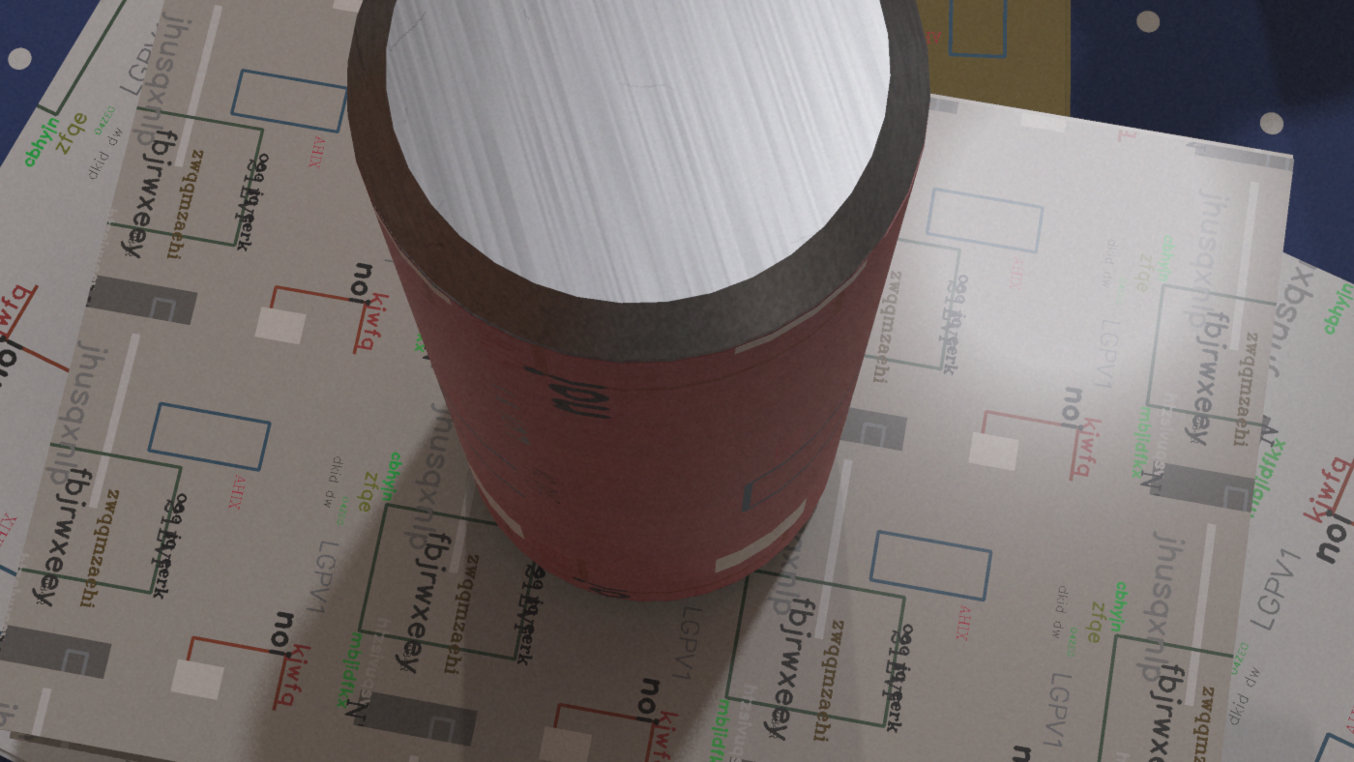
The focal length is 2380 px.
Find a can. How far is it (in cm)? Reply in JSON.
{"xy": [642, 256], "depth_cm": 20.7}
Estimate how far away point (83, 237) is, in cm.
40.2
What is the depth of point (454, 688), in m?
0.331
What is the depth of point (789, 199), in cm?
20.8
